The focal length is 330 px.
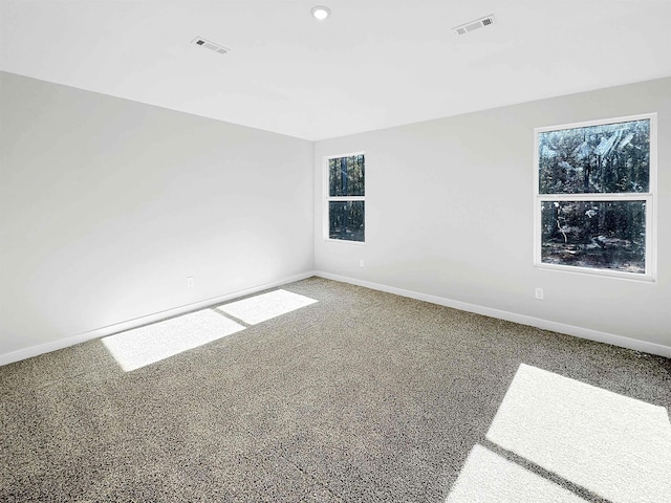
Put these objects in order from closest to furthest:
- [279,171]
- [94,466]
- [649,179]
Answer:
1. [94,466]
2. [649,179]
3. [279,171]

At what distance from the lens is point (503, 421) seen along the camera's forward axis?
78.2 inches

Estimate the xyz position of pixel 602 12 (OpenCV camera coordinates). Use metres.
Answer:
(1.55, -1.39, 1.90)

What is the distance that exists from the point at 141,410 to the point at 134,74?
2.60m

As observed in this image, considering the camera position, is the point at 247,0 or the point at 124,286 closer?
the point at 247,0

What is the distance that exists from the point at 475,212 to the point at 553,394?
7.00 ft

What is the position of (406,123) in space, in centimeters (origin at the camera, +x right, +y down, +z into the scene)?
(92, -168, 428)

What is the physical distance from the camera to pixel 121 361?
9.03 feet

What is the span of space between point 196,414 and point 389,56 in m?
2.81

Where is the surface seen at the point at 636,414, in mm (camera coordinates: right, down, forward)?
(1888, 1021, 2053)

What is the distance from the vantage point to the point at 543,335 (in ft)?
10.6

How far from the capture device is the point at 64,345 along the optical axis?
9.84 feet

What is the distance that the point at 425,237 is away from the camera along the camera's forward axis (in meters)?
4.31

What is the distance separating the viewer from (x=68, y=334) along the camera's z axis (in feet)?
9.96

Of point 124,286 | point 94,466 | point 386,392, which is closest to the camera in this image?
point 94,466

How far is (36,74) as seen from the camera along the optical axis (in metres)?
2.65

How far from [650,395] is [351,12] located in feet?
10.4

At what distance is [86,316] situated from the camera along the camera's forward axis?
313 cm

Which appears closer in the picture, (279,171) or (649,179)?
(649,179)

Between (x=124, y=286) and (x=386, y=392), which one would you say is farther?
(x=124, y=286)

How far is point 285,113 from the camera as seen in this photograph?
12.8ft

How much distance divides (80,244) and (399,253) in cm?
362

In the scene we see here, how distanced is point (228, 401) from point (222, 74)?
8.49ft
